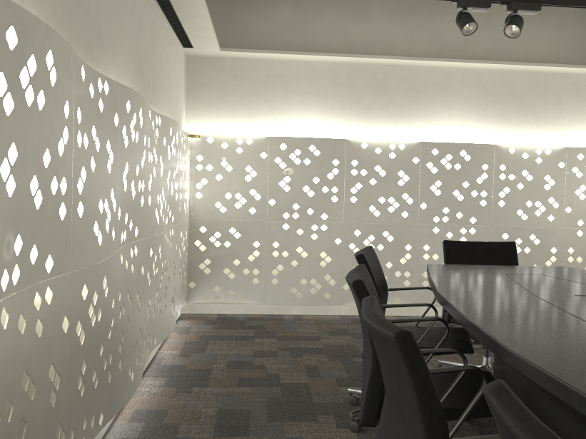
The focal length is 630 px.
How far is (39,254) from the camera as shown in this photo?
5.49ft

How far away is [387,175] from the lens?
194 inches

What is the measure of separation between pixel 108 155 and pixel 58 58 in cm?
66

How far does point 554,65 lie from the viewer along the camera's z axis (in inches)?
191

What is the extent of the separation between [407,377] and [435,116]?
4.09 metres

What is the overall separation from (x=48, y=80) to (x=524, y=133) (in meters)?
4.31

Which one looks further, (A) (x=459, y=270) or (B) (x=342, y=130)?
(B) (x=342, y=130)

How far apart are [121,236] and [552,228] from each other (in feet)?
11.7

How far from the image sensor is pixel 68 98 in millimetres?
1815

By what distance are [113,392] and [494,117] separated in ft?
12.4

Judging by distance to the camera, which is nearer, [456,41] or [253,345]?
[253,345]

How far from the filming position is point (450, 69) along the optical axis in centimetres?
504

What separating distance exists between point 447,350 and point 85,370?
3.79 feet

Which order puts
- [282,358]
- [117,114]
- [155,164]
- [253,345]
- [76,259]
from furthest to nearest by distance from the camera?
[253,345] → [282,358] → [155,164] → [117,114] → [76,259]

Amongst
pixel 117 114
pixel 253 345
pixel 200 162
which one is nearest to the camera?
pixel 117 114

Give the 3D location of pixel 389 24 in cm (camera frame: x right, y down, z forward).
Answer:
(77, -156, 500)

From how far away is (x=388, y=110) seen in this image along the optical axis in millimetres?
5040

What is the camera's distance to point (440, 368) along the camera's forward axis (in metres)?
1.66

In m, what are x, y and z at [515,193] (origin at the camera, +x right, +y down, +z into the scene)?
(1.78, -0.21, 4.98)

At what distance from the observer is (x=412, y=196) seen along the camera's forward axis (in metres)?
4.94

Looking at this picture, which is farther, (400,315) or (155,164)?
(400,315)

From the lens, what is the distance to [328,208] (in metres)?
4.93

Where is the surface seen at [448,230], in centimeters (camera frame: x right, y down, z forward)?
(124, 9, 499)
